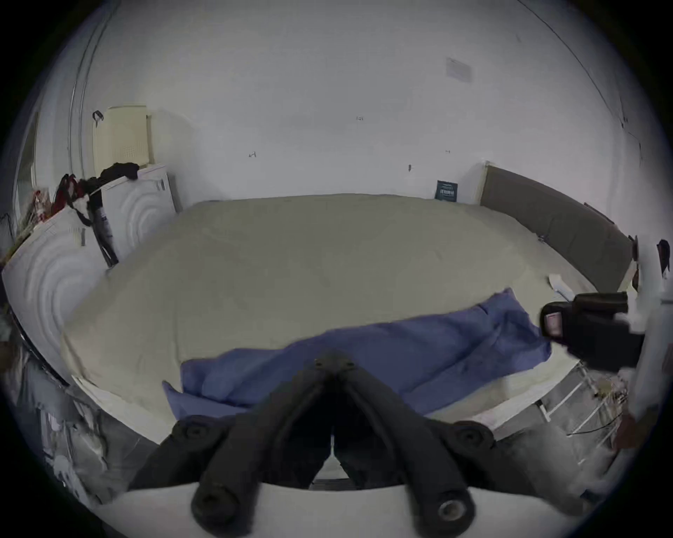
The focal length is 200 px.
Operator: From where this photo was taken, how far away is the point at (x=485, y=381)?
a: 21.6 cm
b: 46.7 cm
c: 31.8 cm
Robot: a: 21.6 cm
Operator: Identify the one closer to the camera: the point at (x=312, y=303) or the point at (x=369, y=183).
a: the point at (x=312, y=303)
b: the point at (x=369, y=183)
Robot: a: the point at (x=312, y=303)
Operator: Guess how far the point at (x=215, y=341) is from the lens.
a: 18.5 cm
b: 29.1 cm
Robot: b: 29.1 cm
